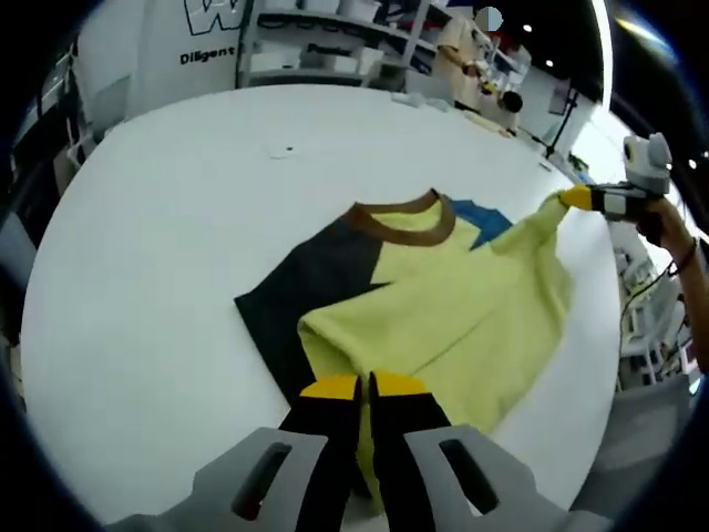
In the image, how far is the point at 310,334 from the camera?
0.14 meters

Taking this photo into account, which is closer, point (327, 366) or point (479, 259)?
point (327, 366)

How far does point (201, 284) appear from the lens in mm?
149

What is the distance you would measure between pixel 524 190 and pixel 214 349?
0.64 m

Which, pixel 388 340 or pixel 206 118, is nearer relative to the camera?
pixel 388 340

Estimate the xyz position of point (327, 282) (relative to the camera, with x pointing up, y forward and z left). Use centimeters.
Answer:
(-1.2, 17.0, 2.3)

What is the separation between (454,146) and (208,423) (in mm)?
631

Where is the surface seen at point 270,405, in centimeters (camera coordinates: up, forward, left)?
(-8.2, 11.4, 5.2)

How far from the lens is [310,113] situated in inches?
16.72

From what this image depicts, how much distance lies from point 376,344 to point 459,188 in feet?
0.96

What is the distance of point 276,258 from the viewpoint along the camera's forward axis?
7.03 inches

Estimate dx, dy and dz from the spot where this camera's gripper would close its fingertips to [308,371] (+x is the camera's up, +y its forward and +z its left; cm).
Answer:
(-1.3, 0.3, 2.8)

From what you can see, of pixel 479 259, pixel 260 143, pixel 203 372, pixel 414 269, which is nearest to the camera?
pixel 203 372

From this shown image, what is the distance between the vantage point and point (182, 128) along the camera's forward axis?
1.038 ft

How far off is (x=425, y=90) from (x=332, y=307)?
1.37m

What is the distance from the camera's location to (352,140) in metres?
0.36

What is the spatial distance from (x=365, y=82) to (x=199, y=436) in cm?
186.9

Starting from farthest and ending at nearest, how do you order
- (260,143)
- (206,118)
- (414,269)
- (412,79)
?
(412,79) > (206,118) > (260,143) > (414,269)

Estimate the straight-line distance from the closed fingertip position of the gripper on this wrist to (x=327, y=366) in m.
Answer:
0.02

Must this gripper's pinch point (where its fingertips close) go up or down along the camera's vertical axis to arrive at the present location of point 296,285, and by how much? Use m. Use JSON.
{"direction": "up", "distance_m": 0.036}

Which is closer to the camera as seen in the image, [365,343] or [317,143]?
[365,343]

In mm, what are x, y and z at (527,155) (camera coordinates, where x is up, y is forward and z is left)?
(556, 871, -852)

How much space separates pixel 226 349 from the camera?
0.13m

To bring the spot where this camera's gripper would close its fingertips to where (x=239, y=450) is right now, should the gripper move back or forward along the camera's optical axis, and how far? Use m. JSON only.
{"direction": "back", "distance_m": 0.079}

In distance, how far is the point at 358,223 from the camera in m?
0.22

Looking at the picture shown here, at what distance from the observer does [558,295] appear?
211 millimetres

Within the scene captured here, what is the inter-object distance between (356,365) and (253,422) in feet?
0.24
